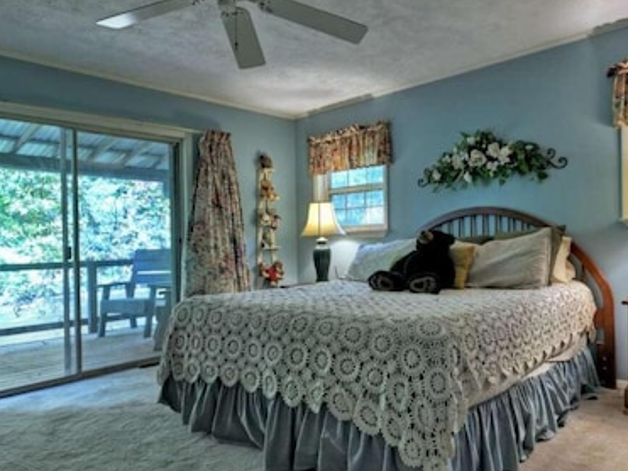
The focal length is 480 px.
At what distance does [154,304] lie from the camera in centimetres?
477

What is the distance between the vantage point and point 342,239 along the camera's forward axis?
513cm

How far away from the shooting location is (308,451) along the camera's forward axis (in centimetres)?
221

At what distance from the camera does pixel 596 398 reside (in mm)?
2920

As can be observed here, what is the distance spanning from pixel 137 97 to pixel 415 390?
3.85m

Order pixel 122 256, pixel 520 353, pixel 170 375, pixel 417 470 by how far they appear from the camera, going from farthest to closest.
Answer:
pixel 122 256
pixel 170 375
pixel 520 353
pixel 417 470

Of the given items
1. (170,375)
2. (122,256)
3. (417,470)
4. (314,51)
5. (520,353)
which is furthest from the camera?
(122,256)

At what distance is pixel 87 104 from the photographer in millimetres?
4270

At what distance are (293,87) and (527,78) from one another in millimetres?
2108

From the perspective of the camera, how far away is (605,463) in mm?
2114

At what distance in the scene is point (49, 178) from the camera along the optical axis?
4.19 m

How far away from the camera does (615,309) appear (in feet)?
10.1

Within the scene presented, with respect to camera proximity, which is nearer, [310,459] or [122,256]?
[310,459]

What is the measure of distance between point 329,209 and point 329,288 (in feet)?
5.49

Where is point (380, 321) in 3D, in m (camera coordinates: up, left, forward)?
(-0.36, -0.28, 1.99)

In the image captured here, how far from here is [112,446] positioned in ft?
8.95

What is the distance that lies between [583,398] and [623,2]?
2494 mm

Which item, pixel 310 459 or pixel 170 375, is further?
pixel 170 375

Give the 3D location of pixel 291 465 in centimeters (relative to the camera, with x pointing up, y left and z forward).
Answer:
(-108, 9, 229)

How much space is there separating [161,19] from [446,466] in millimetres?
3044

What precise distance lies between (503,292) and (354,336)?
1.21 metres

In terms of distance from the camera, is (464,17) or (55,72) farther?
(55,72)

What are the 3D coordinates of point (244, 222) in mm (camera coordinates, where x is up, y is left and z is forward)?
(134, 705, 5202)
